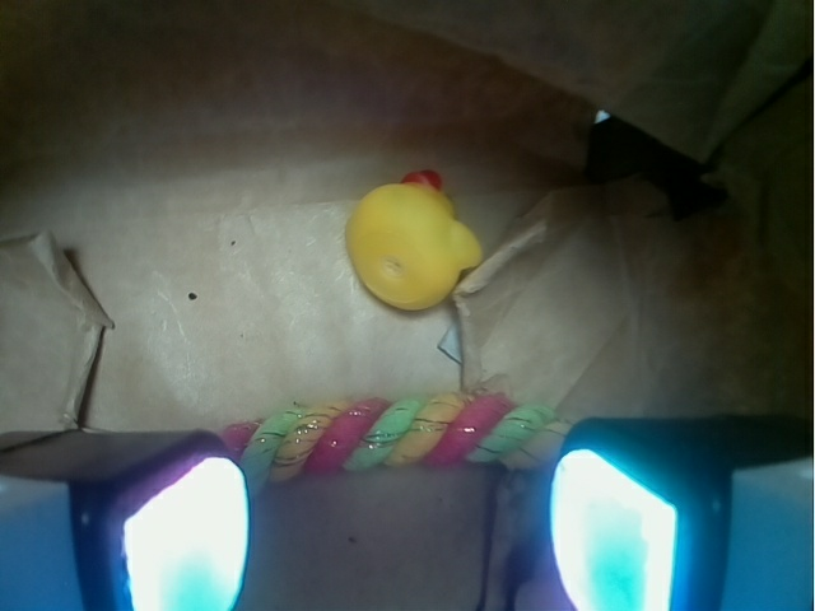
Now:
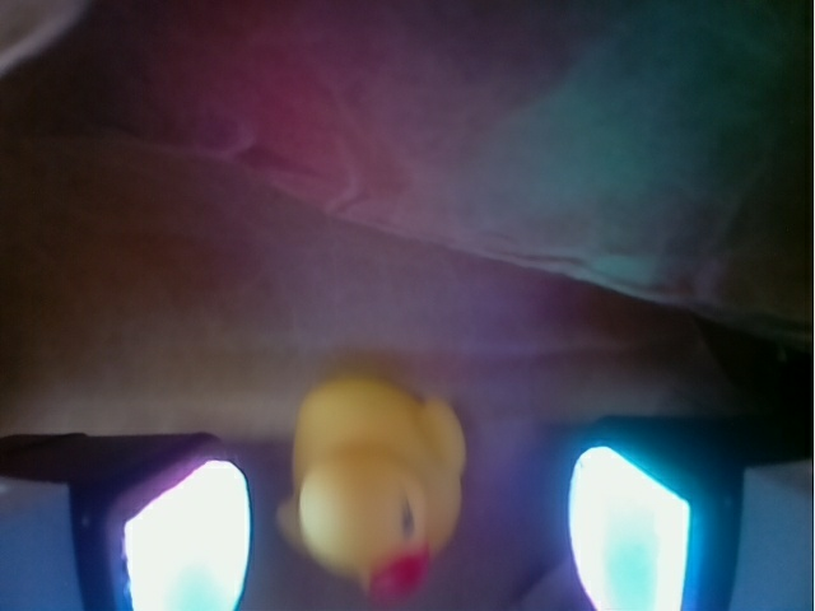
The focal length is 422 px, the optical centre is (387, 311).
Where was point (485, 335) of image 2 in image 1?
[396, 120]
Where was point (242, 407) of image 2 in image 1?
[228, 183]
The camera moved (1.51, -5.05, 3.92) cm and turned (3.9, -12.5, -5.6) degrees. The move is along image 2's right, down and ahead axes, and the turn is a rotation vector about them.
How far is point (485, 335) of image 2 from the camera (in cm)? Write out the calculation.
Match in image 1: (396, 120)
Lens distortion: small
With the camera's turn undone = (396, 120) rotated by (-3.9, 12.5, 5.6) degrees = (506, 154)
Shift in y = 154 − 335 = -181 px
Pixels from centre = 154 − 311 = -157 px
Depth = (focal length × move down − pixels from centre × move ahead) ÷ shift = (422 × (-5.05) − (-157) × 3.92) ÷ (-181) = (-2131.1 − (-615.44)) ÷ (-181) = -1515.66 ÷ (-181) = 8.4 cm
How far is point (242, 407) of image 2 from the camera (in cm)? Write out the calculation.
Match in image 1: (228, 183)
Lens distortion: small
With the camera's turn undone = (228, 183) rotated by (-3.9, 12.5, 5.6) degrees = (339, 210)
Shift in y = 210 − 407 = -197 px
Pixels from centre = 210 − 311 = -101 px
Depth = (focal length × move down − pixels from centre × move ahead) ÷ shift = (422 × (-5.05) − (-101) × 3.92) ÷ (-197) = (-2131.1 − (-395.92)) ÷ (-197) = -1735.18 ÷ (-197) = 8.8 cm
